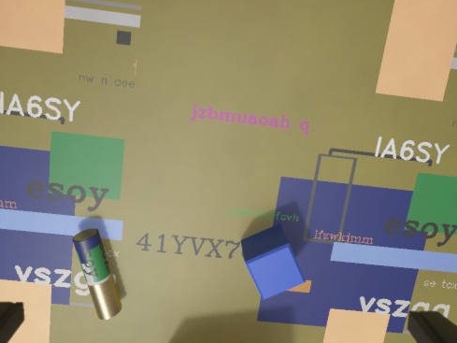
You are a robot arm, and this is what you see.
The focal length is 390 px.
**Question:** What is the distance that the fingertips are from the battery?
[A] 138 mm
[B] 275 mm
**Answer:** A

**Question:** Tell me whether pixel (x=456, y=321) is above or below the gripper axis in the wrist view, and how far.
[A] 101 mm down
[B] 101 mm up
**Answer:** A

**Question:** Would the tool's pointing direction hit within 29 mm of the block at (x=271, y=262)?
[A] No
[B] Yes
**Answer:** A

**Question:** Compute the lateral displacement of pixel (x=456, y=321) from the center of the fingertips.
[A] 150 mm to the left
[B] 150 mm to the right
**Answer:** B

